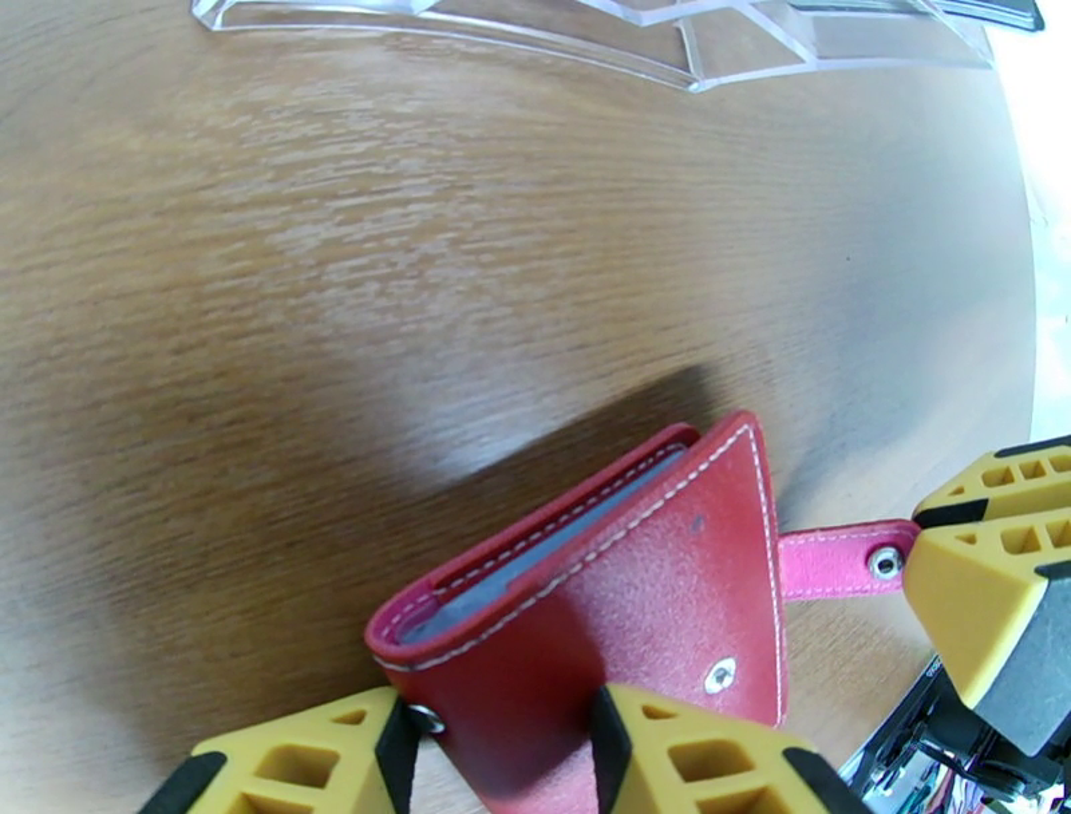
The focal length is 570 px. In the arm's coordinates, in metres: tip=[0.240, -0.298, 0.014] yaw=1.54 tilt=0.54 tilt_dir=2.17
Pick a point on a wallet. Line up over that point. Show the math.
Wallet: at (652, 580)
Spot straight below the gripper: (527, 697)
Gap right in the picture ≈ 0.018 m
Gap up in the picture ≈ 0.023 m
Picture right, in the arm's axes = (cos(yaw), sin(yaw)) = (cos(1.54), sin(1.54)) = (0.031, 1.000)
Picture up, in the arm's axes = (-sin(yaw), cos(yaw)) = (-1.000, 0.031)
Move = gap right × picture right + gap up × picture up = 0.018 × (0.031, 1.000) + 0.023 × (-1.000, 0.031) = (-0.022, 0.019) m
New position = tip + move = (0.240, -0.298) + (-0.022, 0.019) = (0.218, -0.279) m
Distance to move = √((-0.022)² + 0.019²) = 0.029 m
Lined up before the move (within 0.02 m)? 0.029 ≥ 0.02, so no
